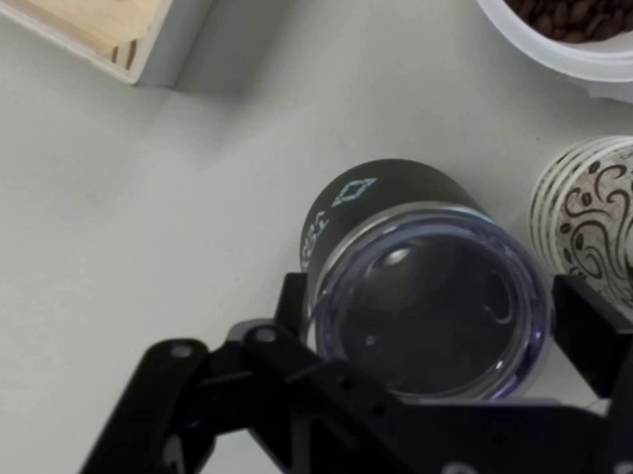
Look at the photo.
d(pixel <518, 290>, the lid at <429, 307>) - 0.034m
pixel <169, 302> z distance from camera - 0.280m
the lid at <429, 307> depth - 0.185m
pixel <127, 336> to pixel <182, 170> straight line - 0.104m
